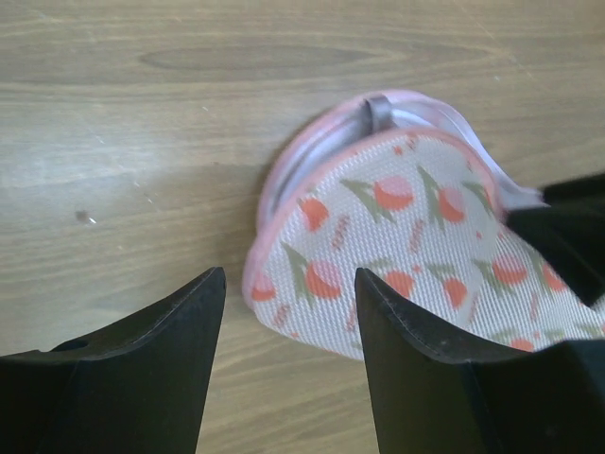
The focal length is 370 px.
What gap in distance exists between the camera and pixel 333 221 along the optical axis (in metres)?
0.223

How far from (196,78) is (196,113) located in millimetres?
21

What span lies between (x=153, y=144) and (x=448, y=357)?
222 mm

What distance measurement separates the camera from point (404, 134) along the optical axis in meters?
0.225

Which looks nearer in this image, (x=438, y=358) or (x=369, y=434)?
(x=438, y=358)

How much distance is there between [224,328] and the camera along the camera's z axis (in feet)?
0.861

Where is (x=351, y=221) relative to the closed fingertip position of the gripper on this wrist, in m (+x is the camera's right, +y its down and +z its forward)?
(0.035, -0.025, 0.079)

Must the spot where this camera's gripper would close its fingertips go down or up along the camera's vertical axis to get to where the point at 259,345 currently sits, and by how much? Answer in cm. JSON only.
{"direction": "down", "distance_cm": 6.5}

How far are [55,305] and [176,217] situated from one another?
0.303ft

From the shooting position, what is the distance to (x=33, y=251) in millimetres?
223

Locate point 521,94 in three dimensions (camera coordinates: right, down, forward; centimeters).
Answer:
(18.3, -11.6, 30.9)

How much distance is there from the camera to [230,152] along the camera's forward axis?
0.248 m

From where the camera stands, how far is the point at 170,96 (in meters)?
0.233

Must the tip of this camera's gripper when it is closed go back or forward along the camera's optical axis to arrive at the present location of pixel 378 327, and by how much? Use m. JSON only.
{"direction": "back", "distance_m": 0.042}

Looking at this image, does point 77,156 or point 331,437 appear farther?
point 331,437

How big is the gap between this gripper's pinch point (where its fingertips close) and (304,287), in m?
0.079

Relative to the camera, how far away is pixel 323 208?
0.714 feet

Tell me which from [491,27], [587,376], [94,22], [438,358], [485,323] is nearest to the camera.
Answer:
[587,376]

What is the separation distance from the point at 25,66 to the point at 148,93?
0.216ft

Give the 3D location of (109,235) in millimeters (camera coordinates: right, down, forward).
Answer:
(-124, 3, 233)

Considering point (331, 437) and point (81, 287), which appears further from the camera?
point (331, 437)

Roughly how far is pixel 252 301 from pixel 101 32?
0.184m

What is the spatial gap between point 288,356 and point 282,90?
193 millimetres

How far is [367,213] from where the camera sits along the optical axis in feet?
0.757

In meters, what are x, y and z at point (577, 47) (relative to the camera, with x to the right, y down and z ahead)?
(0.237, -0.160, 0.319)

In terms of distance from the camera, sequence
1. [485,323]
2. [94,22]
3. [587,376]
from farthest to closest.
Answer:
[485,323], [94,22], [587,376]

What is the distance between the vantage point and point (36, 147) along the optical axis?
21.6 centimetres
